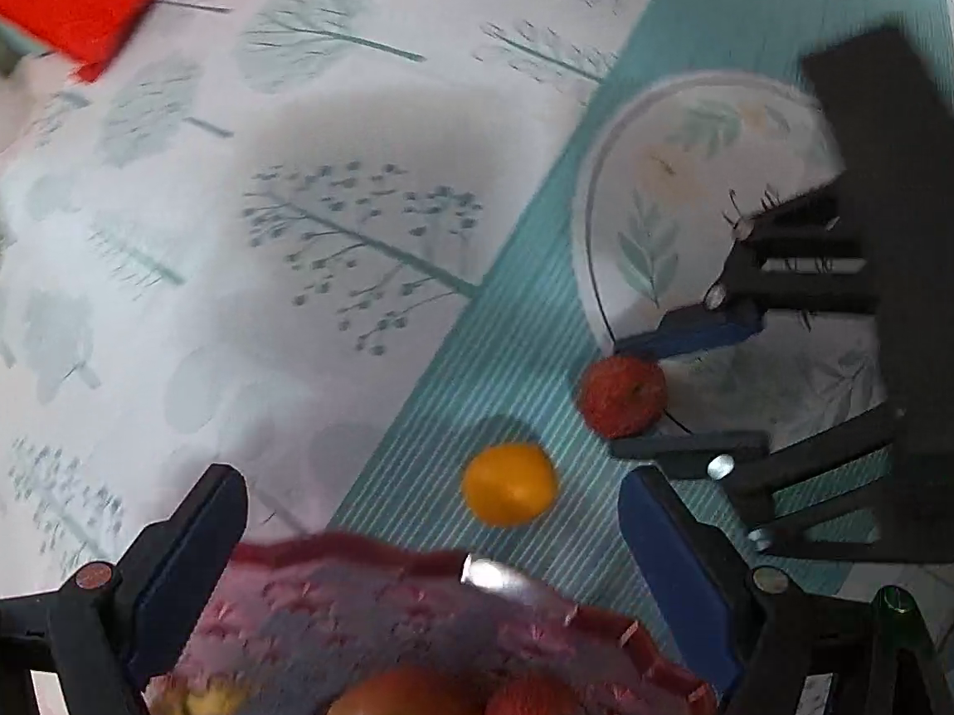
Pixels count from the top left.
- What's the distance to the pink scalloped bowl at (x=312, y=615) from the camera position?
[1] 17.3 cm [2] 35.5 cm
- 1
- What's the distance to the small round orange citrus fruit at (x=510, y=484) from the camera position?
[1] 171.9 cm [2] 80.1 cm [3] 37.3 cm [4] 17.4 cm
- 4
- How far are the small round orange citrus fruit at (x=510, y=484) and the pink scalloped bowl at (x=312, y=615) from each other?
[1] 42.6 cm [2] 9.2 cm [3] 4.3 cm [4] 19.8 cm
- 2
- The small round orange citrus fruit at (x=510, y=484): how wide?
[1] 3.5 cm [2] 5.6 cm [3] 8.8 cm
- 1
